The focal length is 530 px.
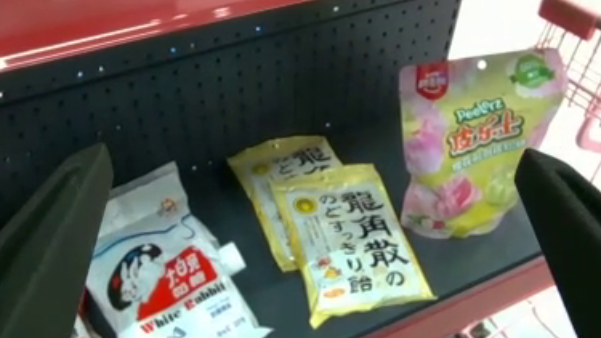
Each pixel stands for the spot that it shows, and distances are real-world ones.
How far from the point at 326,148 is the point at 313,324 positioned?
243mm

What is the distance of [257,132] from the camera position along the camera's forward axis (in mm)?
669

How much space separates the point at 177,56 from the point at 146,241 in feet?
0.65

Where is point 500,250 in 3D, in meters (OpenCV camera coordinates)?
(0.221, 0.091, 0.588)

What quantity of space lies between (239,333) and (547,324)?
0.75m

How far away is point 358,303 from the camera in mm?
517

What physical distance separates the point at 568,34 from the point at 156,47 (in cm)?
43.9

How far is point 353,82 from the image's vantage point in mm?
694

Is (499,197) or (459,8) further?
(459,8)

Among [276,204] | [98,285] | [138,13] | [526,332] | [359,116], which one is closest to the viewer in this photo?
[138,13]

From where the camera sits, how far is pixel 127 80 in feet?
1.80

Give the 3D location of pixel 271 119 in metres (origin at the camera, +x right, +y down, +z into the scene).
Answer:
(-0.036, -0.061, 0.668)

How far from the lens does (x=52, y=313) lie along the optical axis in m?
0.09

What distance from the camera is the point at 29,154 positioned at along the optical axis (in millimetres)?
546

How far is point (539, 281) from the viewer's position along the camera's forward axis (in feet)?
1.95

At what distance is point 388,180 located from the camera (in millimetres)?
654

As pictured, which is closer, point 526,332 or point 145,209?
point 145,209

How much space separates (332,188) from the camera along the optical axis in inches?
24.21

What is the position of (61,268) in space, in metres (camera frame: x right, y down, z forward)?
(-0.045, 0.019, 0.096)

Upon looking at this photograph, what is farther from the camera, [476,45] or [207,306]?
[476,45]

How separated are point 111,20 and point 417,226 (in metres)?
0.48

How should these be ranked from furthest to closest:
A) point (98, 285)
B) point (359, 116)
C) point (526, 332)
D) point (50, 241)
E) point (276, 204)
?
1. point (526, 332)
2. point (359, 116)
3. point (276, 204)
4. point (98, 285)
5. point (50, 241)

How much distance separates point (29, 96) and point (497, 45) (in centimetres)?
62.4
